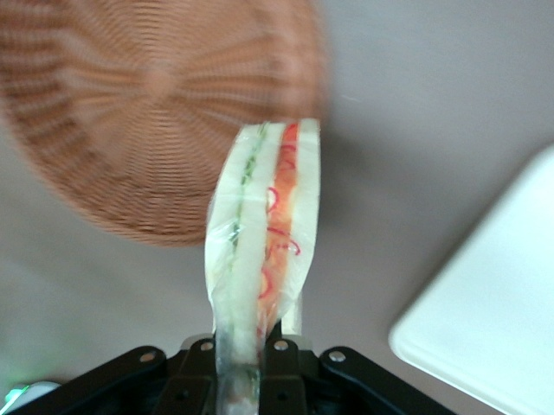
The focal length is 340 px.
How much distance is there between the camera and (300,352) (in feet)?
0.39

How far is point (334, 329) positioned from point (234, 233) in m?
0.28

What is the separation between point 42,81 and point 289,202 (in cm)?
30.6

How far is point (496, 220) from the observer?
11.77 inches

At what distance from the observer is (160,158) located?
334mm

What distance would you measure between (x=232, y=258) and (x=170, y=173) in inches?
8.99

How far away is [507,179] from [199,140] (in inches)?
10.92

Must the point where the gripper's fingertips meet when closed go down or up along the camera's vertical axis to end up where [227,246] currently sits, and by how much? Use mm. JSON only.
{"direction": "up", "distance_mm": 38}

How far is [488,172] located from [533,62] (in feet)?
0.29

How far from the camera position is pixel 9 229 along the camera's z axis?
1.435 feet

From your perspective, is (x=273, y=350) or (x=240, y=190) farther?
(x=240, y=190)

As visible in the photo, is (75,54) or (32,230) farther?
(32,230)

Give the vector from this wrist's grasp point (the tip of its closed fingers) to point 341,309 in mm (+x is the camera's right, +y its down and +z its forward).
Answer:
(81, 56, 209)

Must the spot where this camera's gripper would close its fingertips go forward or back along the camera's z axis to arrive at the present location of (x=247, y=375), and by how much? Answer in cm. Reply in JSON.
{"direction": "back", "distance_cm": 4.7}

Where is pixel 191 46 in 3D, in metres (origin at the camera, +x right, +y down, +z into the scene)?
(-0.076, -0.144, 0.290)

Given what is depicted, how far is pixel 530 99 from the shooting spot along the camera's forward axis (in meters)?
0.26

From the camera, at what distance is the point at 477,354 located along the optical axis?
35.3 centimetres

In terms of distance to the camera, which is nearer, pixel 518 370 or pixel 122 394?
pixel 122 394

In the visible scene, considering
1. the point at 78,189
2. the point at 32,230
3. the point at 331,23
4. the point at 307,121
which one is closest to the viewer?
the point at 307,121

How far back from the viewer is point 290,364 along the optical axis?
0.351 ft

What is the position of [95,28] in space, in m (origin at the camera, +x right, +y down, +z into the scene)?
(-0.167, -0.167, 0.304)

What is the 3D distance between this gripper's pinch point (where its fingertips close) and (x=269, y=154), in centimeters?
8.4

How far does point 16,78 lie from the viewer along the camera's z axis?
0.999 feet

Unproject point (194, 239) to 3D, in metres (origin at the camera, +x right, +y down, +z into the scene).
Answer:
(-0.078, 0.025, 0.310)

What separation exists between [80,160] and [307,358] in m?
0.33

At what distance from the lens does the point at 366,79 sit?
0.28m

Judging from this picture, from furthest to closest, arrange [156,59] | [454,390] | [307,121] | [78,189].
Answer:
[454,390] > [78,189] > [156,59] > [307,121]
